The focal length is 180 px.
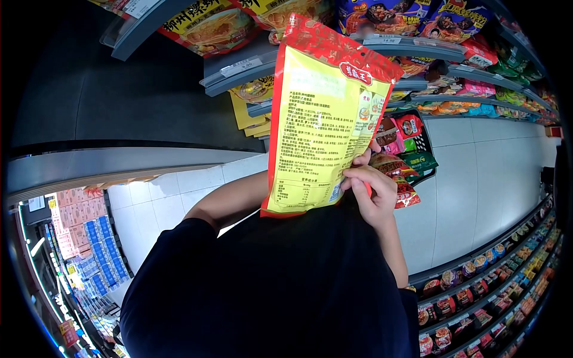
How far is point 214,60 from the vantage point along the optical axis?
1.332ft

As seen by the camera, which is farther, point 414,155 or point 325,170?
point 414,155

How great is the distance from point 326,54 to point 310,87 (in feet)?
0.162

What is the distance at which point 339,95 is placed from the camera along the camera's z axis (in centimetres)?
17.7

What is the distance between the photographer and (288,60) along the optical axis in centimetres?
14.8

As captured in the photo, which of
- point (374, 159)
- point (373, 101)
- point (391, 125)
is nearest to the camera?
point (373, 101)

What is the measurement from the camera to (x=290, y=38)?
130mm

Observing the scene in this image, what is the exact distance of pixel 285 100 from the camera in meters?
0.176

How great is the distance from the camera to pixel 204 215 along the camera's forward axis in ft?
0.963

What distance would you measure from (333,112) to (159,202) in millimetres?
2238

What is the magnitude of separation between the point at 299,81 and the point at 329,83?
33 mm

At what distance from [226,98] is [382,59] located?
79.5cm

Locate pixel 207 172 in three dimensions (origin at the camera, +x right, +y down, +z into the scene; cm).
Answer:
(-76.0, -12.6, 159.8)

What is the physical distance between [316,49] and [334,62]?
0.029m

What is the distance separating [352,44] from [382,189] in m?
0.198

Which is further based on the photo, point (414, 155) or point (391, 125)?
point (414, 155)

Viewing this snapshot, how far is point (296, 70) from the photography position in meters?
0.153

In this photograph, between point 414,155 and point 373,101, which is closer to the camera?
point 373,101

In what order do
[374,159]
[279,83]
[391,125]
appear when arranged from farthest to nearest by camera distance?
[374,159] > [391,125] > [279,83]

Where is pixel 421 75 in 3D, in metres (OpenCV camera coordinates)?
(0.572, -0.476, 0.520)

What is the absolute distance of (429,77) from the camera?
50.3cm

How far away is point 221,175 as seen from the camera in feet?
5.025

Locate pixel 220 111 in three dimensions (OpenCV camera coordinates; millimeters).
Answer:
(-342, -369, 814)
